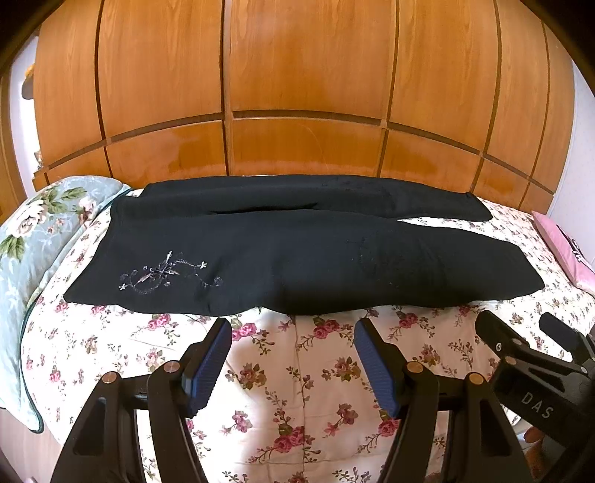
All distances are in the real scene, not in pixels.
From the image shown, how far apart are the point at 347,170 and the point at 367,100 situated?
195 millimetres

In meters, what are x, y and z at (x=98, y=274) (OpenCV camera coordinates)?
(-0.286, 0.021, 0.246)

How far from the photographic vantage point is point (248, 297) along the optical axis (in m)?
0.240

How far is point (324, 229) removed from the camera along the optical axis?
333 millimetres

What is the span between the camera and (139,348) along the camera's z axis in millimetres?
187

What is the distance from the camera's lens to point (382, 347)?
0.087 m

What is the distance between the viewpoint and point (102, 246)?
0.292m

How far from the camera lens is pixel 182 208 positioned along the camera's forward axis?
345 mm

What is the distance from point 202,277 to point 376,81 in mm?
549

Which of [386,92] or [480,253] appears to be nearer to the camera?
[480,253]

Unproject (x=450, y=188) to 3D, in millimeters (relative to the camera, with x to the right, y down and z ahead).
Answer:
(503, -228, 575)

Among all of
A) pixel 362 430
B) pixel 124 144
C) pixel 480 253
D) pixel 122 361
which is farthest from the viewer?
pixel 124 144

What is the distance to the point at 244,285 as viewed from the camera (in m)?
0.252

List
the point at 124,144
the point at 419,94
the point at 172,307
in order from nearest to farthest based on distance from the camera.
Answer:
1. the point at 172,307
2. the point at 419,94
3. the point at 124,144

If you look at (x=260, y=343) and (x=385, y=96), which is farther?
(x=385, y=96)

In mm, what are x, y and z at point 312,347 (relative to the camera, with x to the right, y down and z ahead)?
(19, 84, 208)

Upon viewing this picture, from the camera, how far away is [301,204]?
36.4 cm

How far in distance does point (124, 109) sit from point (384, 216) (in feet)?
2.214

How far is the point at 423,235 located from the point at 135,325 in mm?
431

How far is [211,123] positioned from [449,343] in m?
0.611

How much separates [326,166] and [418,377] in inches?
21.77

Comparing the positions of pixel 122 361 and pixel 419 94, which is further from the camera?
pixel 419 94

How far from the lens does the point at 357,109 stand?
43.9cm
